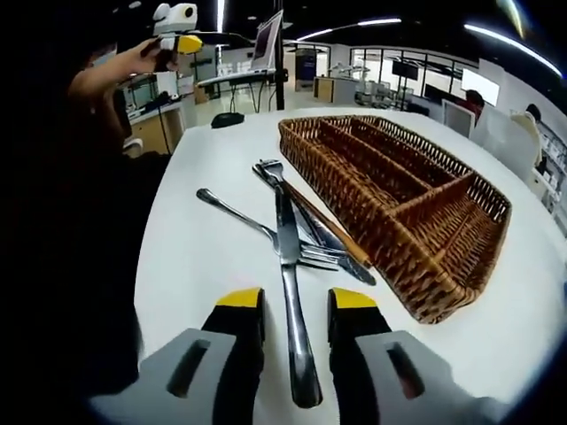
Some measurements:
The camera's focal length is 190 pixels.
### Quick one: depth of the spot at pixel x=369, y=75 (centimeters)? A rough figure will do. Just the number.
452

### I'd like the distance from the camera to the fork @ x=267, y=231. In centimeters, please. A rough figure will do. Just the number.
18

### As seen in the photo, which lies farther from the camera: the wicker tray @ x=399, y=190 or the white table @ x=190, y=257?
wicker tray

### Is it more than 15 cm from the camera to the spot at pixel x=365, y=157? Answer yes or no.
yes

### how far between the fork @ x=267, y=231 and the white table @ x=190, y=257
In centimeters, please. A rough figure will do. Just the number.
8

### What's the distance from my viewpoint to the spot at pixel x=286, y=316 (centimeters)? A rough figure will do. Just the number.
12

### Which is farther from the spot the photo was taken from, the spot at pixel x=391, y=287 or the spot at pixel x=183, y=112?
spot at pixel x=183, y=112

